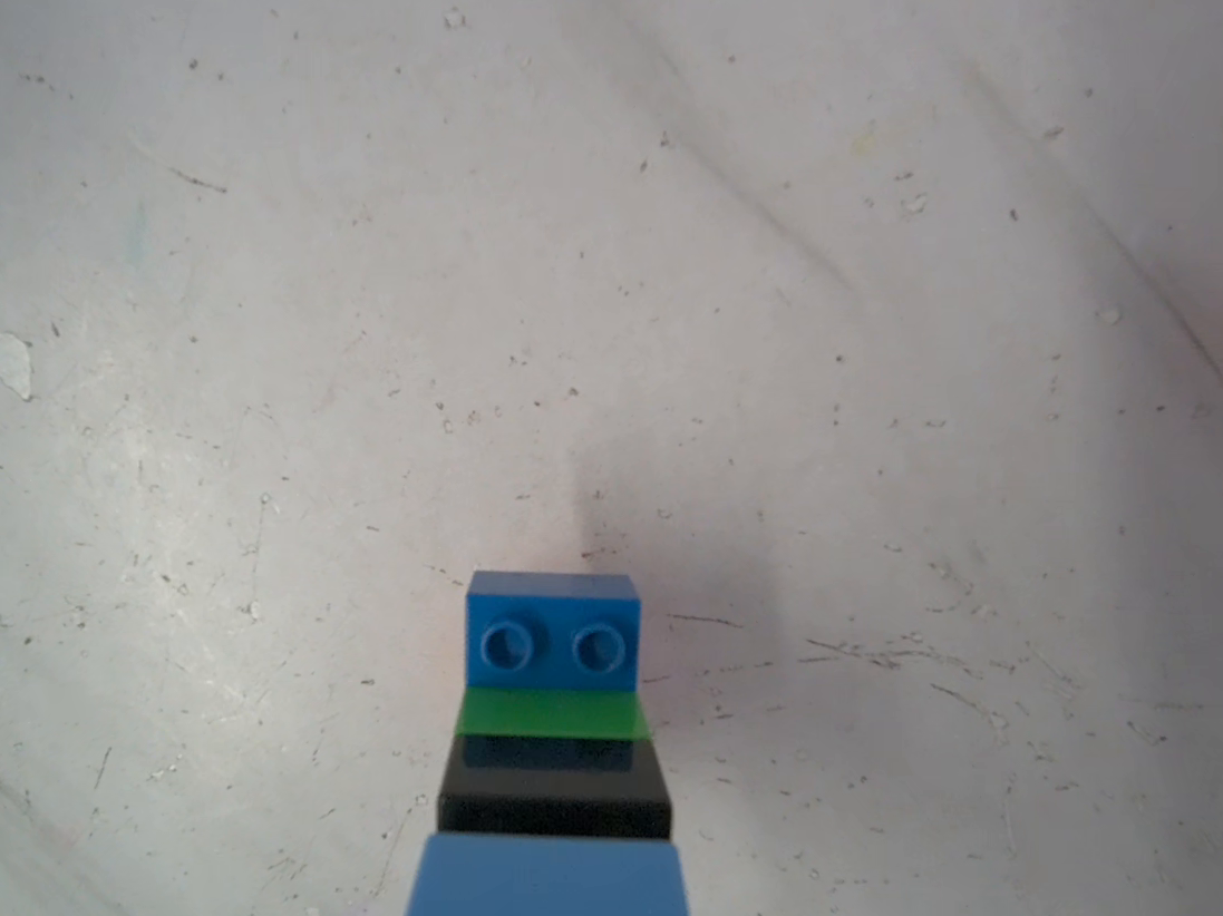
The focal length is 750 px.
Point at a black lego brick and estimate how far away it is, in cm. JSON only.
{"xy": [522, 786], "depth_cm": 10.7}
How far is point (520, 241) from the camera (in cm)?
17.6
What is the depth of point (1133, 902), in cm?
21.3
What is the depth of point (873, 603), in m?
0.194
